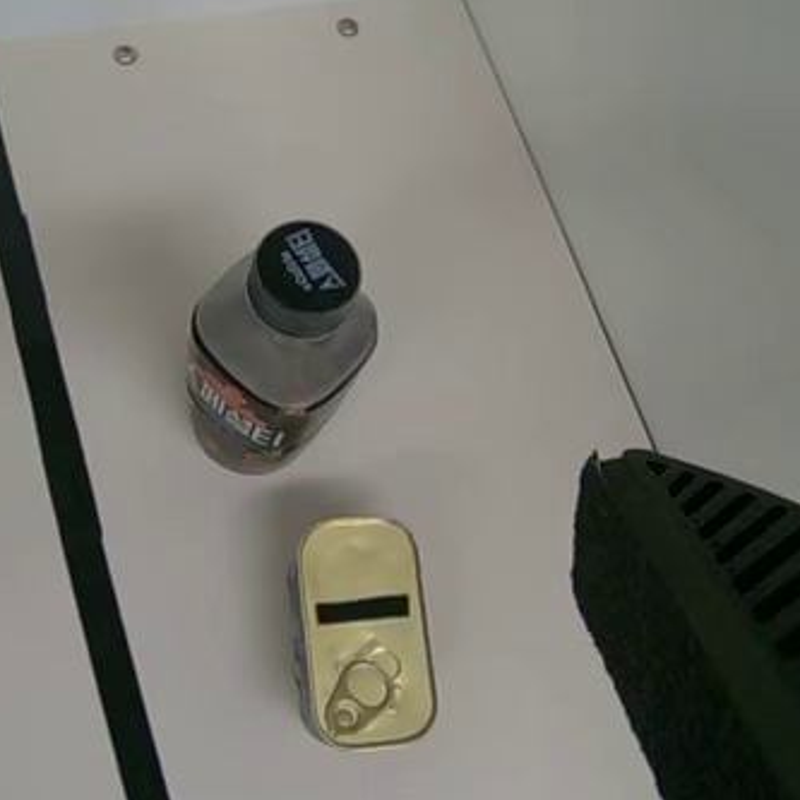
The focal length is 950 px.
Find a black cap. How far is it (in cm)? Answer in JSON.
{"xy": [306, 275], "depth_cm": 33.7}
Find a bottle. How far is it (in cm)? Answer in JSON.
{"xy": [284, 330], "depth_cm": 34.5}
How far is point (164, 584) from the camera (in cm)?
45.4
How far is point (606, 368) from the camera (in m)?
0.54
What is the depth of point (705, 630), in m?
0.08
